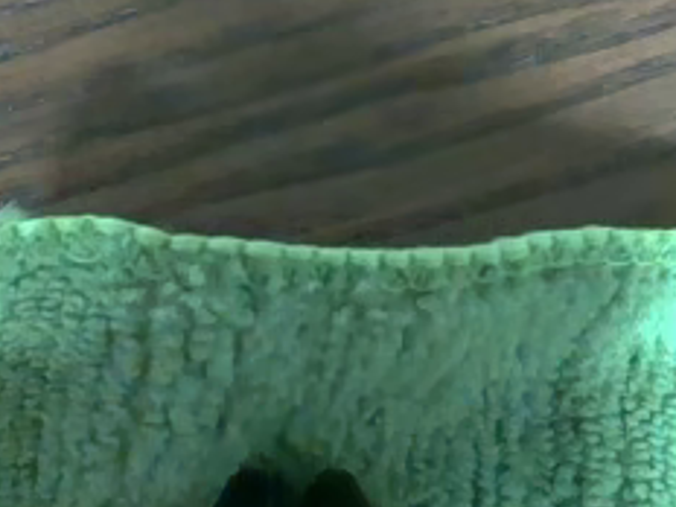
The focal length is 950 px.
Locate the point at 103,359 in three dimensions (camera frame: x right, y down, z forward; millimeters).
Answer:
(-24, 11, 96)

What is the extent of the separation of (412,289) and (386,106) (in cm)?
2.3

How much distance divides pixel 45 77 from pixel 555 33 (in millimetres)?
59

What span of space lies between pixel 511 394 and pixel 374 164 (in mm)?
29

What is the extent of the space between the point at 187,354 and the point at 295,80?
34 mm

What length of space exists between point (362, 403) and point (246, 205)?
25 mm

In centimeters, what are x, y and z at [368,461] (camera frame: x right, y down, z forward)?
(0.3, 2.1, 9.8)

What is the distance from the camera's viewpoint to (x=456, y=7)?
110 mm

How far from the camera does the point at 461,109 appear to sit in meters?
0.108

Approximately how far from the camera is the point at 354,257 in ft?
0.322

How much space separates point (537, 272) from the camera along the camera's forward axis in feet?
0.321

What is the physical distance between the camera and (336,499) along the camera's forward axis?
86 mm

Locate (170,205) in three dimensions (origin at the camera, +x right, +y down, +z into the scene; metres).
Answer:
(-0.019, -0.005, 0.105)

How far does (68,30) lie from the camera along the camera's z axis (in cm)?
10.7

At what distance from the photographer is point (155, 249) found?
0.097m

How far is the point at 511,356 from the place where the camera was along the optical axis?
98 mm

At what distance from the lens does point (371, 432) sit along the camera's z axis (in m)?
0.098

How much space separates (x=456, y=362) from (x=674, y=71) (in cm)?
4.3
